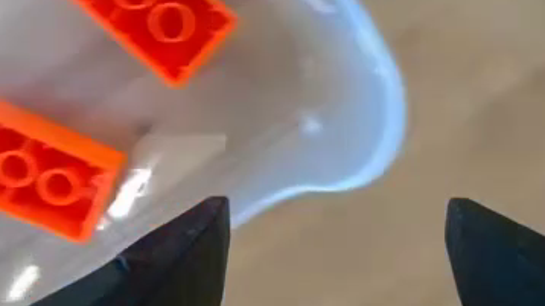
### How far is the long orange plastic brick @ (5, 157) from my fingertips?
130 mm.

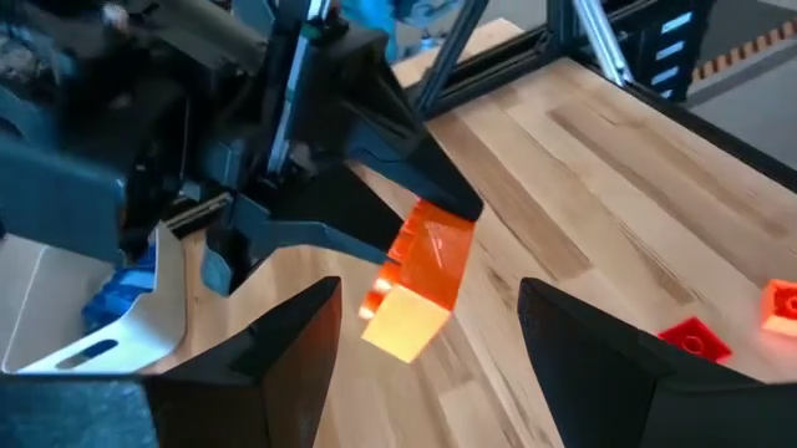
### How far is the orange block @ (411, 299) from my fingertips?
10 mm.

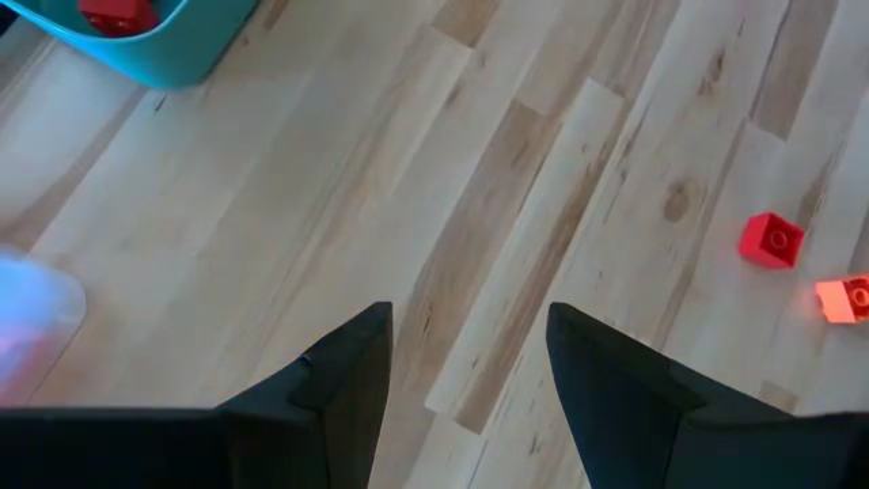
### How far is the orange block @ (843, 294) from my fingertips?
360 mm.

